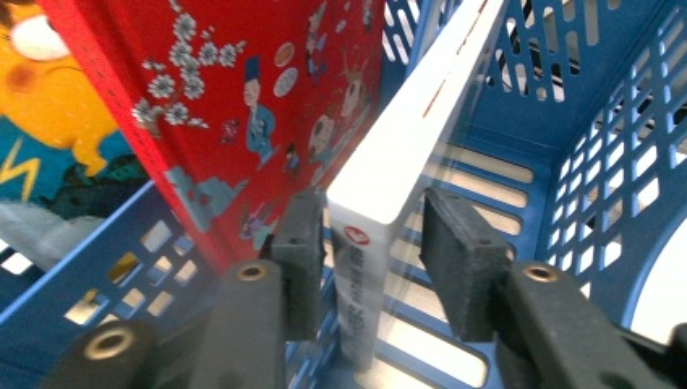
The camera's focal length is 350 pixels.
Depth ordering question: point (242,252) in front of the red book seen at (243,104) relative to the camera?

Nope.

